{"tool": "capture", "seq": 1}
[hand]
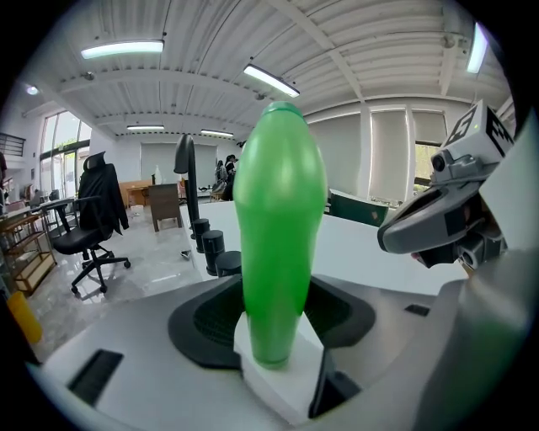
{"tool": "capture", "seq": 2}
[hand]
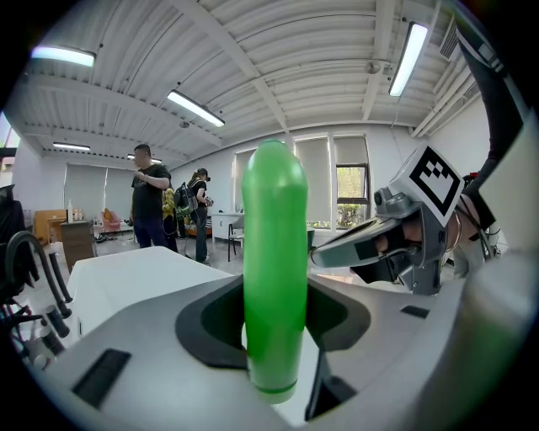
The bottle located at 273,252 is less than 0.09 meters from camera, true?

Yes

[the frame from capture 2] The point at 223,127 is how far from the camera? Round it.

2.7 meters.

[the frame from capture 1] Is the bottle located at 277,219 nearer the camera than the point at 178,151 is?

Yes

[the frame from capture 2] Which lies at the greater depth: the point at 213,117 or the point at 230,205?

The point at 230,205, I'd say.

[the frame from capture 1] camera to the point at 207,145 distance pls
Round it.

Around 4.5 meters.

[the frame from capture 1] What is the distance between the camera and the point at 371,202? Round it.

1.9 meters or so.

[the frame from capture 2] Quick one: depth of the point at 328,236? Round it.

About 2.6 meters from the camera.

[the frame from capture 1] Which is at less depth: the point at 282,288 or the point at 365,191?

The point at 282,288 is nearer the lens.

